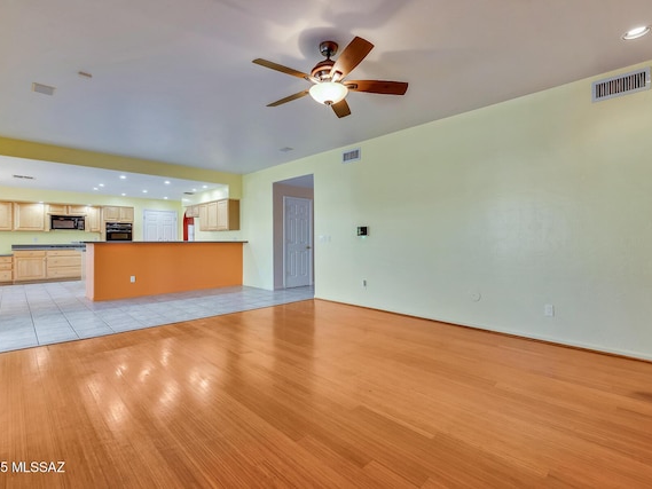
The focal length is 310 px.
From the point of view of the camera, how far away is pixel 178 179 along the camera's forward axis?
6.73m

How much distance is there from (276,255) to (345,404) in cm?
505

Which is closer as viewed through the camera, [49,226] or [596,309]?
[596,309]

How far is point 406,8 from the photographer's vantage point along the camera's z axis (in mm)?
2129

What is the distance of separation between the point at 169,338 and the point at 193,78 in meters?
2.81

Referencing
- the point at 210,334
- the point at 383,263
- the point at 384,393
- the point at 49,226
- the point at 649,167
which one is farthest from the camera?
the point at 49,226

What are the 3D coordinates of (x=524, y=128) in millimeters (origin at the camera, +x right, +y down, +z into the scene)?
(2236, -1304, 3431)

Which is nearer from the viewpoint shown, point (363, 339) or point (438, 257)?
point (363, 339)

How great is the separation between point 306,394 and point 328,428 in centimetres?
44

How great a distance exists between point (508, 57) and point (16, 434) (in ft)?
14.7

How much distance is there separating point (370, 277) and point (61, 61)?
4.37 m

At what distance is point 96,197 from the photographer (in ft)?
31.8

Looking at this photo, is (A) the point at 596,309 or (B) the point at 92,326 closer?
(A) the point at 596,309

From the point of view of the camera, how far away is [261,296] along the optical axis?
621cm

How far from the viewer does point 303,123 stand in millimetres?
4242

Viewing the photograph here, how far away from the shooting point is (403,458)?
161cm

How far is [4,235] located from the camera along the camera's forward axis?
8579mm

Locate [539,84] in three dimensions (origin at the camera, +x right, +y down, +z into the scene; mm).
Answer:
(2214, -1665, 3156)

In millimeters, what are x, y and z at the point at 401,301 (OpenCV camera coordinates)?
(1135, 856, 4594)

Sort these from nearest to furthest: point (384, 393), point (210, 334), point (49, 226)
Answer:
point (384, 393)
point (210, 334)
point (49, 226)

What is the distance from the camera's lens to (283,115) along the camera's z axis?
3.95 m

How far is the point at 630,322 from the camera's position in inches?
112

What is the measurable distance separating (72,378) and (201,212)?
6.58 m
